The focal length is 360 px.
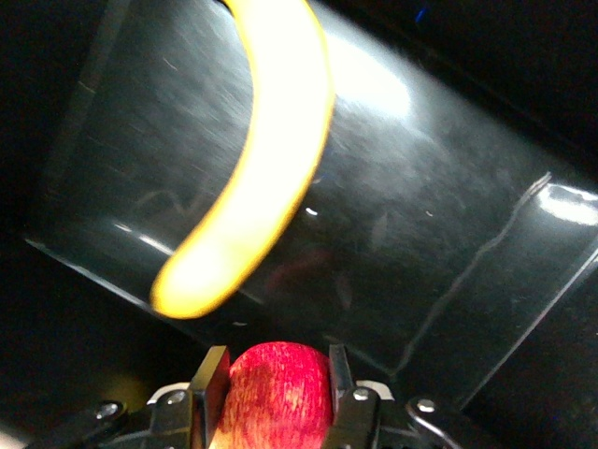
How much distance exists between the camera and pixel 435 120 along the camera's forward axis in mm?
193

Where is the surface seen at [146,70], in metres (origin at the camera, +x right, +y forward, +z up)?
(-0.086, 0.200, 0.088)

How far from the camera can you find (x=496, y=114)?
190 millimetres

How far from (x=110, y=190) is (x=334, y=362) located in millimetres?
168

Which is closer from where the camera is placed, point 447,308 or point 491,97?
point 491,97

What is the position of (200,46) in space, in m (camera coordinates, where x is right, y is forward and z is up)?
(-0.055, 0.194, 0.098)

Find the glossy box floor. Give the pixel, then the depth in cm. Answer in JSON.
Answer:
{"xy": [430, 233], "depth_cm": 21.0}

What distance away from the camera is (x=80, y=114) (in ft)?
0.678

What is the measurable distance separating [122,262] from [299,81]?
0.518 feet

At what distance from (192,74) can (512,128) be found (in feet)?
0.576

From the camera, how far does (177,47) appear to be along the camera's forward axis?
0.195m

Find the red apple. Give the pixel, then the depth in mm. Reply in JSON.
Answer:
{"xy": [280, 402], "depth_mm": 124}

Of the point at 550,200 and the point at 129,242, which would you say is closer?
the point at 550,200

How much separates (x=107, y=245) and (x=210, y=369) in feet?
0.439

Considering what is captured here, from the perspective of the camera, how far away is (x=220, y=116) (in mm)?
203

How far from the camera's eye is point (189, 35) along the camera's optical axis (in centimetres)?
19.3

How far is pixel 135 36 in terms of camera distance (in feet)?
0.641

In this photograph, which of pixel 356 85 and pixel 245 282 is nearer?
pixel 356 85

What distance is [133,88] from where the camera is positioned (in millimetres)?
202
